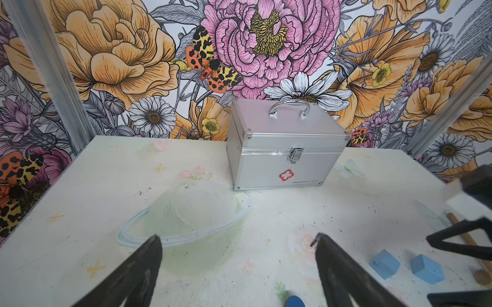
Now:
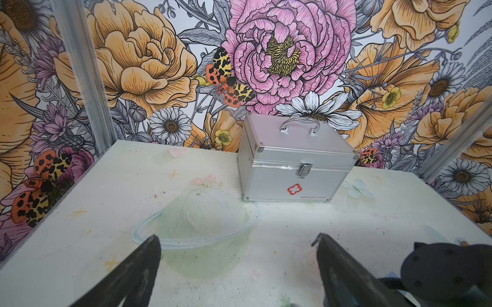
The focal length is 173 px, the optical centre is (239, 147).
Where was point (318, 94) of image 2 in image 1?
[307, 74]
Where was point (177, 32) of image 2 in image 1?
[149, 10]
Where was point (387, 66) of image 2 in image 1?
[377, 40]
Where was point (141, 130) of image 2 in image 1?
[120, 123]
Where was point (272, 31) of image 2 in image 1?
[255, 6]
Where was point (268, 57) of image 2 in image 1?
[253, 36]
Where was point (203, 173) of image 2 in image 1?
[191, 165]
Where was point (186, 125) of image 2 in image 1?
[170, 115]
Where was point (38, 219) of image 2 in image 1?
[10, 228]
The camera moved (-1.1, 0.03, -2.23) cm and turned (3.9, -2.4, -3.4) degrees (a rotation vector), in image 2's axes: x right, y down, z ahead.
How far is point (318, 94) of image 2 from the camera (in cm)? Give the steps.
In image 1: (307, 74)
Lens distortion: small
Corrected for the turn = (307, 74) rotated by (-3.9, 2.4, 3.4) degrees = (318, 91)
Disparity in y = 91 - 94 = -3 px, too small to triangulate
Depth by eye ≈ 52.0 cm
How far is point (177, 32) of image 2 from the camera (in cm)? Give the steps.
In image 1: (149, 10)
Lens distortion: small, but non-square pixels can throw off triangulation
Depth by eye ≈ 42.2 cm
